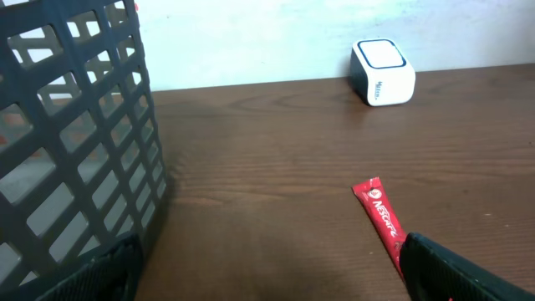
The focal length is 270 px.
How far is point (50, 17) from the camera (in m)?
0.127
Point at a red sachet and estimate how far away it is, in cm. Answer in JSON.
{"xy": [369, 191], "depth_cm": 31.3}
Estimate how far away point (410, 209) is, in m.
0.307
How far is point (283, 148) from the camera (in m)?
0.405
